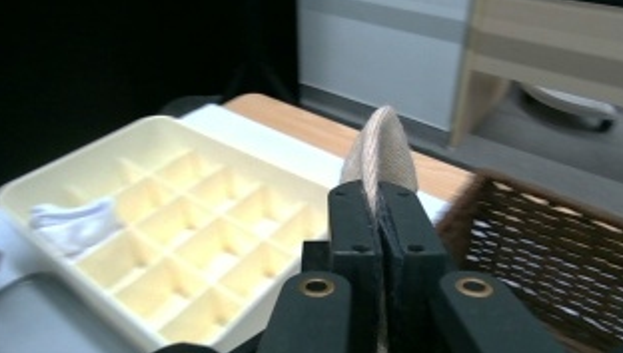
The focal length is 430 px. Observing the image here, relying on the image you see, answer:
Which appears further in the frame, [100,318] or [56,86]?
[56,86]

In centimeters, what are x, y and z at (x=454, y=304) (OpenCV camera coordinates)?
(2.2, 1.9, 6.4)

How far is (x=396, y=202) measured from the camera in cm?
10.1

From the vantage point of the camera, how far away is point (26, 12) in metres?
1.050

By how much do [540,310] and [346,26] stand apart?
1490 mm

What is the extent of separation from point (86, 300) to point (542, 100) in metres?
1.851

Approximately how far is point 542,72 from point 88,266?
1.394 metres

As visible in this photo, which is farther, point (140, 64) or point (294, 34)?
point (294, 34)

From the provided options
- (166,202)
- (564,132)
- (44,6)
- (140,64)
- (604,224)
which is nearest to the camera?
(604,224)

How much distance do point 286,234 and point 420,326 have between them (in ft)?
1.097

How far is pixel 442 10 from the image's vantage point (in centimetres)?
142.0

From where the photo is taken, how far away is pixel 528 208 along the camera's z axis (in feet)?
1.071

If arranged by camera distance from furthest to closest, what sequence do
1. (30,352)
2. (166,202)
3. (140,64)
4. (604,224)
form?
(140,64)
(166,202)
(30,352)
(604,224)

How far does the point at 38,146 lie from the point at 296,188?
40.04 inches

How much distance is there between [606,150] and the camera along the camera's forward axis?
61.76 inches

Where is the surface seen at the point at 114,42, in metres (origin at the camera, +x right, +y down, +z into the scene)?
(-0.549, -0.374, 1.244)

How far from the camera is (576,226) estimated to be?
30.8 centimetres

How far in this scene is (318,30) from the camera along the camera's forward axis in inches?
69.79

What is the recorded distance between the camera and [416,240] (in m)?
0.083

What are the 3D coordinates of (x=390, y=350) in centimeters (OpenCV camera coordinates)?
(1.6, 3.5, 8.5)

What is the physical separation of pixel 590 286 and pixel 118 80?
4.240 ft

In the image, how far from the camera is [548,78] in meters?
1.342

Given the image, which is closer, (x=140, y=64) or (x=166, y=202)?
(x=166, y=202)
